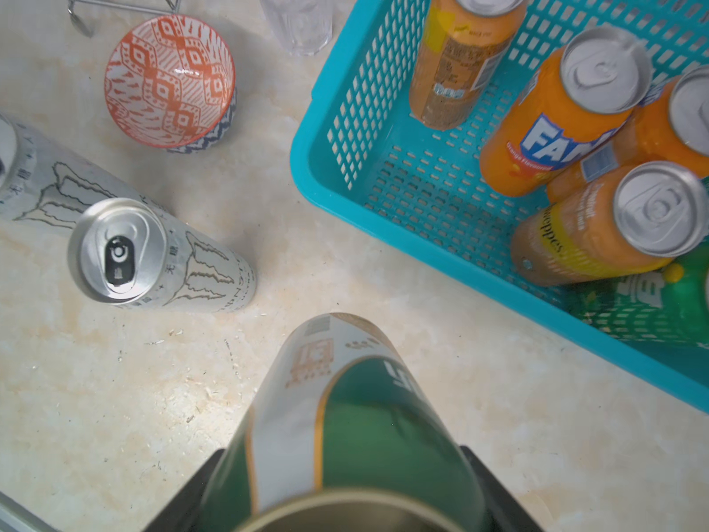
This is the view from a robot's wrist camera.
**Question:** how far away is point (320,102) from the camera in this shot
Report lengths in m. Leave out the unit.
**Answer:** 0.206

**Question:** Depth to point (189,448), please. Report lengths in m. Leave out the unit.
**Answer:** 0.271

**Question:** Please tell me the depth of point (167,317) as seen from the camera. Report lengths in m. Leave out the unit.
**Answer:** 0.288

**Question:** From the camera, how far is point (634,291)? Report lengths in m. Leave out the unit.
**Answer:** 0.210

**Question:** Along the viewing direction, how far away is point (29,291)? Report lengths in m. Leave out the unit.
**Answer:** 0.292

